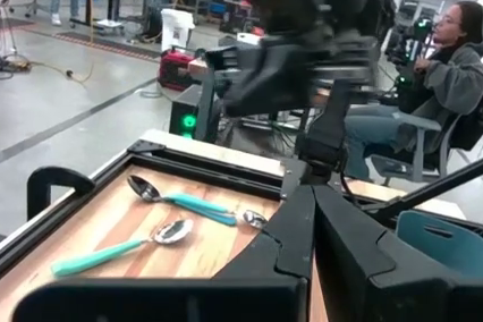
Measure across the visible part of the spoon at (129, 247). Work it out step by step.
Physical span ~ 19.4 cm
Edges: (52, 273), (192, 226)
Span in pixels = sqrt((192 - 52)**2 + (273 - 226)**2) = 148 px
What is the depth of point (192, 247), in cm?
54.9
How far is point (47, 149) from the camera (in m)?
2.390
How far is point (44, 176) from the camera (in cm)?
57.2
